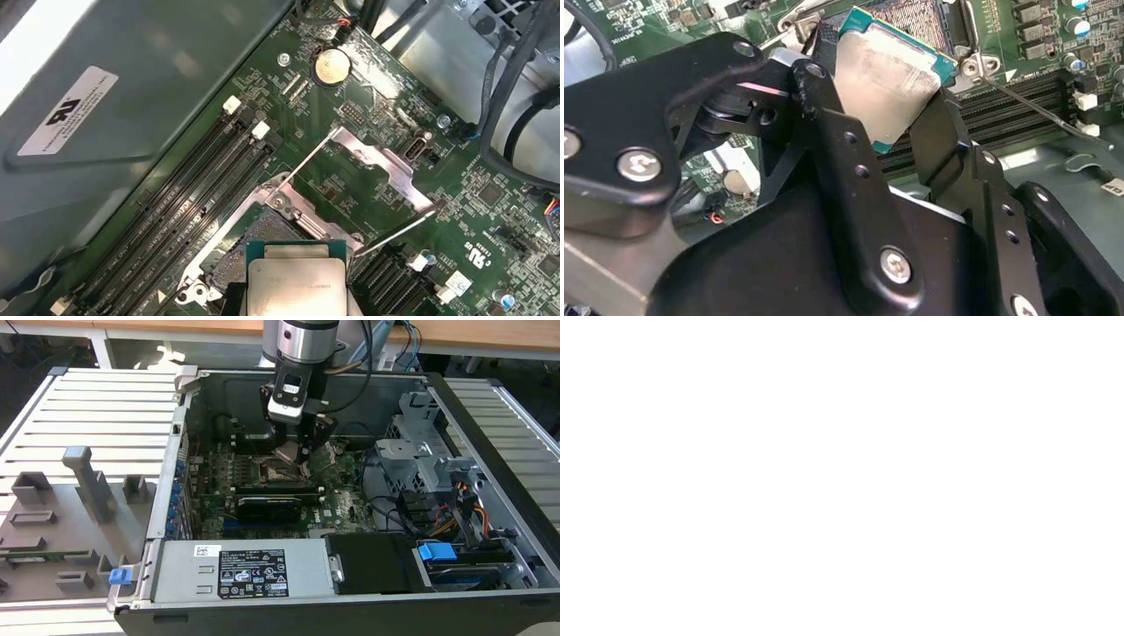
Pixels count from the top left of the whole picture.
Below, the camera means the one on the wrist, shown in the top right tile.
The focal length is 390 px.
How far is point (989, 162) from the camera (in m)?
0.117
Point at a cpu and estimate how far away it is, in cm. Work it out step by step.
Position in the image: (889, 89)
Edge pixels: (839, 30), (921, 111)
Size in the image = sqrt((921 - 839)^2 + (111 - 30)^2) = 115 px
Real size ≈ 4.5 cm
Depth = focal length * real size / size in the image = 390 * 4.5 / 115 = 15.3 cm
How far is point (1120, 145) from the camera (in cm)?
21.3
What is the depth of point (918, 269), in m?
0.064
